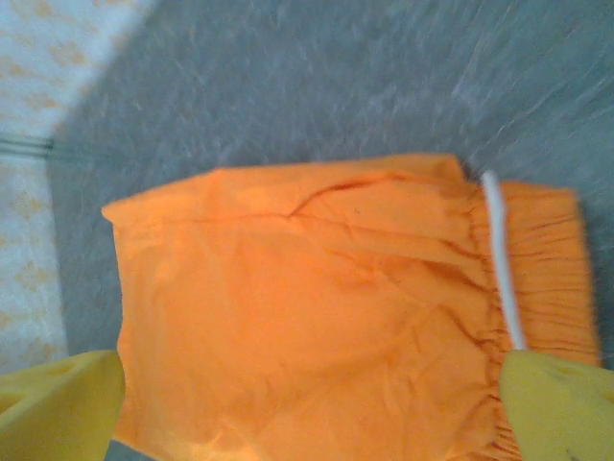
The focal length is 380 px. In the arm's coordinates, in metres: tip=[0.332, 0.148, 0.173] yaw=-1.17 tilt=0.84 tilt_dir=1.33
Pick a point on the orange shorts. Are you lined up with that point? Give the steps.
Orange shorts: pixel (314, 317)
Going straight down, the gripper lands at: (477, 299)
Offset right in the image ≈ -0.110 m
Offset up in the image ≈ -0.025 m
Image right, in the arm's axes = (cos(yaw), sin(yaw)) = (cos(-1.17), sin(-1.17)) = (0.390, -0.921)
Image up, in the arm's axes = (-sin(yaw), cos(yaw)) = (0.921, 0.390)
Move = offset right * image right + offset up * image up = -0.110 * (0.390, -0.921) + (-0.025) * (0.921, 0.390) = (-0.066, 0.092) m
Goal = tip + move = (0.332, 0.148) + (-0.066, 0.092) = (0.266, 0.240) m
Length of the move = sqrt((-0.066)^2 + 0.092^2) = 0.113 m
Lined up (within 0.02 m)? 0.113 >= 0.02, so no
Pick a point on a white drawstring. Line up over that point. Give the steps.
White drawstring: pixel (500, 268)
Going straight down, the gripper lands at: (477, 299)
Offset right in the image ≈ 0.014 m
Offset up in the image ≈ 0.017 m
Image right, in the arm's axes = (cos(yaw), sin(yaw)) = (cos(-1.17), sin(-1.17)) = (0.390, -0.921)
Image up, in the arm's axes = (-sin(yaw), cos(yaw)) = (0.921, 0.390)
Move = offset right * image right + offset up * image up = 0.014 * (0.390, -0.921) + 0.017 * (0.921, 0.390) = (0.021, -0.006) m
Goal = tip + move = (0.332, 0.148) + (0.021, -0.006) = (0.353, 0.142) m
Length of the move = sqrt(0.021^2 + (-0.006)^2) = 0.022 m
Lined up before moving (within 0.02 m)? 0.022 >= 0.02, so no
